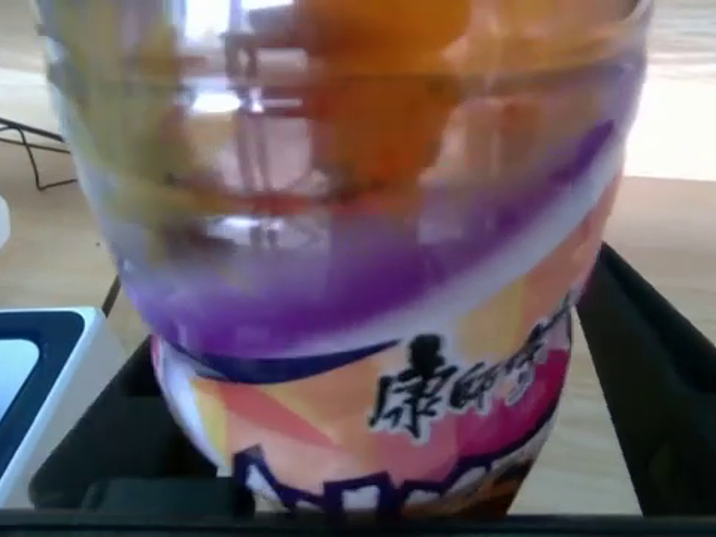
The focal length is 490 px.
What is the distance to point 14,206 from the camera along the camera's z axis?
1.334ft

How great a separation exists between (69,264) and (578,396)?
1.026ft

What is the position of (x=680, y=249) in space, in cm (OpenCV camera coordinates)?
(19.1, -1.1, 27.8)

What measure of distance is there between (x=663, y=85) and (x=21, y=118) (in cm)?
62.7

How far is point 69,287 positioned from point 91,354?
0.551 feet

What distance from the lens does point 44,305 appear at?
0.290 m

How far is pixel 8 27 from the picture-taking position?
491 mm

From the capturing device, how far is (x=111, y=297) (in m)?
0.292

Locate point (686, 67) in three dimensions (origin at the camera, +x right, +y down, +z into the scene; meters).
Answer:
(0.238, -0.146, 0.339)

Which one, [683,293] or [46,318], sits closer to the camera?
[46,318]

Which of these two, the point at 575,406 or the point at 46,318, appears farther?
the point at 575,406

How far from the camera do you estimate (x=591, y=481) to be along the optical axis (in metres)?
0.176

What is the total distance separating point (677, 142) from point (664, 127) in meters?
0.017

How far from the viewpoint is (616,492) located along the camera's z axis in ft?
0.561

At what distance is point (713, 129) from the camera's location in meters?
0.357

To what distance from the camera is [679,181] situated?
1.145 feet

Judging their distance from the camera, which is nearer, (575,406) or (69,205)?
(575,406)

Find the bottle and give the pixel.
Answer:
[381,269]
